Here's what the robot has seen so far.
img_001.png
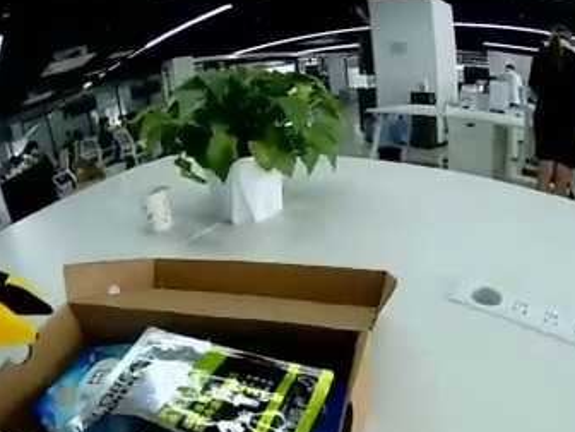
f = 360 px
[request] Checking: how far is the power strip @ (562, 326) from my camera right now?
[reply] ~12.2 inches
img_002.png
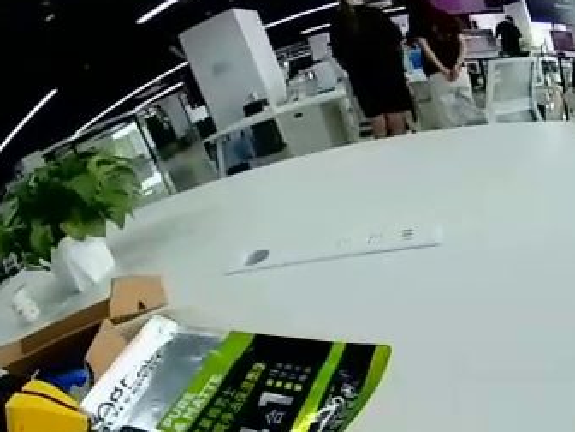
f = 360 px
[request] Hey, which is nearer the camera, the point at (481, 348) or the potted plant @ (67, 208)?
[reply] The point at (481, 348)
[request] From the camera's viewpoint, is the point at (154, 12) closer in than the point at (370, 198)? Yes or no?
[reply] No
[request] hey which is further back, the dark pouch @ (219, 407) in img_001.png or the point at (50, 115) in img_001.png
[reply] The point at (50, 115) in img_001.png
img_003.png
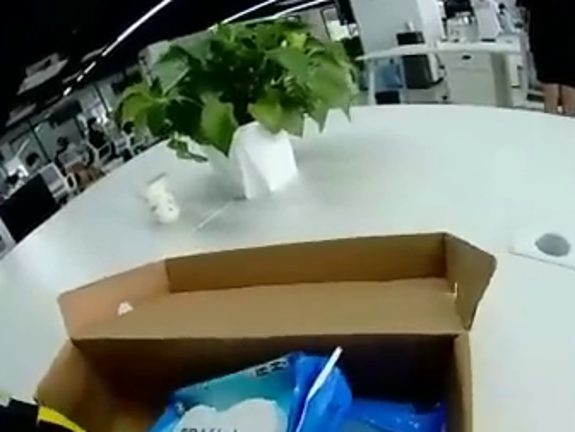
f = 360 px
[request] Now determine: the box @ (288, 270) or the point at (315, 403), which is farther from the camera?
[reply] The box @ (288, 270)
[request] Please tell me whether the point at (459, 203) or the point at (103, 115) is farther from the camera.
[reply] The point at (103, 115)
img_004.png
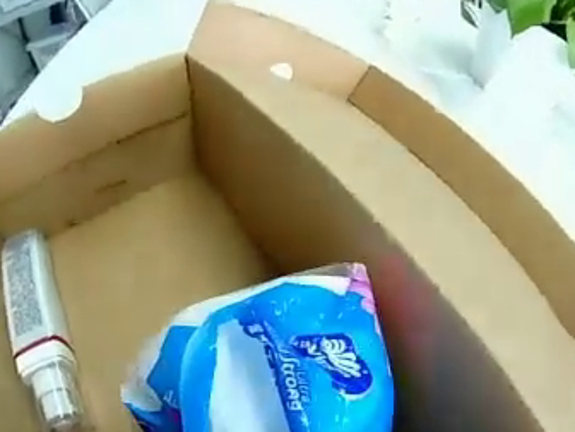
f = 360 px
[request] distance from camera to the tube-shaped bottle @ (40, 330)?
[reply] ~5.3 inches
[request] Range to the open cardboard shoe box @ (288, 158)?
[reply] ~5.6 inches
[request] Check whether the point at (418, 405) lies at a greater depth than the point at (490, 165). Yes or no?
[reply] No
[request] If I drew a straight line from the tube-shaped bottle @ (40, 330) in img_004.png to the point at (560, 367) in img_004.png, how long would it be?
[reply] ~9.2 inches
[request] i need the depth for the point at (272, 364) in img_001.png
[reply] ~8.7 inches
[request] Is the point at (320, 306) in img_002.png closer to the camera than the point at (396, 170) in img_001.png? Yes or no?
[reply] Yes
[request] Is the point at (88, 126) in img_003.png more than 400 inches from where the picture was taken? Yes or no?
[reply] No
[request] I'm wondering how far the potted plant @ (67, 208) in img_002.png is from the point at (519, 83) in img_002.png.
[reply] ~102.3 inches
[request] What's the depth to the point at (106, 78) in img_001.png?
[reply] ~222.5 inches
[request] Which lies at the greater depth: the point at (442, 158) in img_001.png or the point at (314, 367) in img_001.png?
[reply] The point at (442, 158) in img_001.png
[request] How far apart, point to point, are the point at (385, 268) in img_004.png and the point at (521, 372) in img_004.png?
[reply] ~2.1 inches
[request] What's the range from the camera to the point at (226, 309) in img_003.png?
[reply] ~10.6 inches
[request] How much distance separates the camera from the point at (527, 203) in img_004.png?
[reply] ~7.6 inches
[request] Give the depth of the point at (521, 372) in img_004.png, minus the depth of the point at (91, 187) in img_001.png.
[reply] -53.8 inches
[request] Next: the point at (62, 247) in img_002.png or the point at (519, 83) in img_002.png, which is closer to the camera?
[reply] The point at (62, 247) in img_002.png
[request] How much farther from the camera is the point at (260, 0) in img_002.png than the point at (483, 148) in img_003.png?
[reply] 191.8 inches
